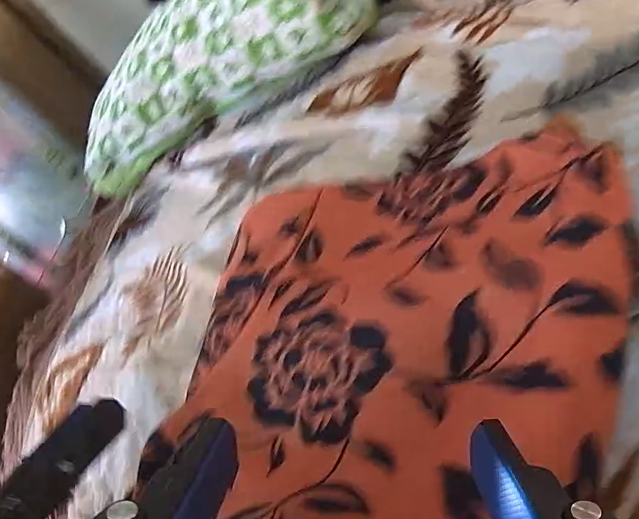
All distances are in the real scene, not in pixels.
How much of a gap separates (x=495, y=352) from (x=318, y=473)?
0.303ft

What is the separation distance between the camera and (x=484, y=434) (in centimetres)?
10.0

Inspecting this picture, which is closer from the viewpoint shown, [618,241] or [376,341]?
[618,241]

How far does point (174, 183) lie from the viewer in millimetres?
600

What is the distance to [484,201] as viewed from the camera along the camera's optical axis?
0.217 m

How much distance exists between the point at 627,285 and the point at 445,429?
94 mm

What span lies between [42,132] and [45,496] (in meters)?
1.113

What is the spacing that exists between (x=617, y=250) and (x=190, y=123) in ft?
1.826

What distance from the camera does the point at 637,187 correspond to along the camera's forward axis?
0.699 ft

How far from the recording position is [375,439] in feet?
0.559

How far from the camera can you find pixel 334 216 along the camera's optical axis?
10.64 inches

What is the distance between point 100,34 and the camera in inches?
40.53

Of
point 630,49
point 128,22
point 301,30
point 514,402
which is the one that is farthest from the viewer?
point 128,22

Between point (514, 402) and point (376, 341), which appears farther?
point (376, 341)

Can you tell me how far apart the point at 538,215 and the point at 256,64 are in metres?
0.416

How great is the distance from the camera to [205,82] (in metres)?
0.518

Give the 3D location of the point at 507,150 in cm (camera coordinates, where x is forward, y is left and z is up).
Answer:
(22.3, -10.4, 6.3)

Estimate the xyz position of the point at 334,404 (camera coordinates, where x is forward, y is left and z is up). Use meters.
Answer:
(0.192, -0.006, -0.066)

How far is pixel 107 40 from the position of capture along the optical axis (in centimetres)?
104.8

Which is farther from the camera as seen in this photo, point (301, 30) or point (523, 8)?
point (301, 30)

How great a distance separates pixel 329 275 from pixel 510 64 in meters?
0.266

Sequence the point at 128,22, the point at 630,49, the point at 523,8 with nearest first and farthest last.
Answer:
the point at 630,49, the point at 523,8, the point at 128,22

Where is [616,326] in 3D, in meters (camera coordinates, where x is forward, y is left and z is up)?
(0.137, -0.113, -0.023)
